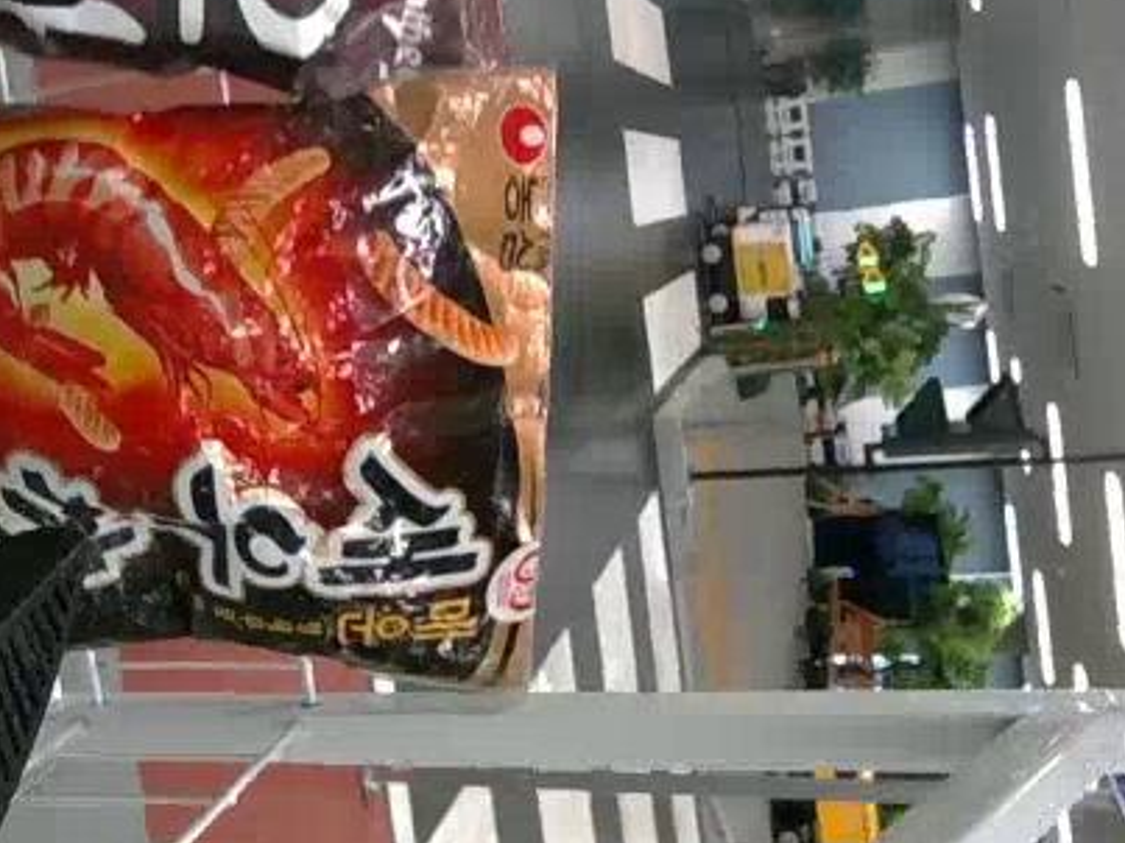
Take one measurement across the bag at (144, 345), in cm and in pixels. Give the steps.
True span ≈ 13.5 cm
Opposite edges: (143, 636), (145, 114)
Span in the image = √((145 - 143)² + (636 - 114)²) = 522 px
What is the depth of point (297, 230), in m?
0.26
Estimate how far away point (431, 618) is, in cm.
29.0
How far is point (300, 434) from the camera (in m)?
0.26
